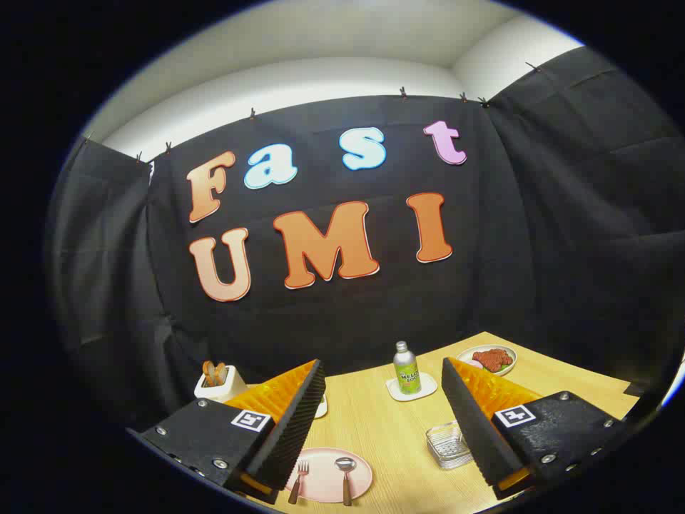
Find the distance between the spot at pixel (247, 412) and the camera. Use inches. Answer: The camera is 2.7 in from the spot at pixel (247, 412).
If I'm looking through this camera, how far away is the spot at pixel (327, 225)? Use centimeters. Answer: The depth is 87.4 cm.
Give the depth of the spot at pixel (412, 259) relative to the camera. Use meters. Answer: About 0.875 m from the camera.
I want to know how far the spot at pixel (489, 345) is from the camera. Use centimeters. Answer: Depth: 61.1 cm.
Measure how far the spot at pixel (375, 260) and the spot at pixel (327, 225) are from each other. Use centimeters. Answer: ~23.5 cm
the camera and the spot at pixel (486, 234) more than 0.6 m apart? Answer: Yes
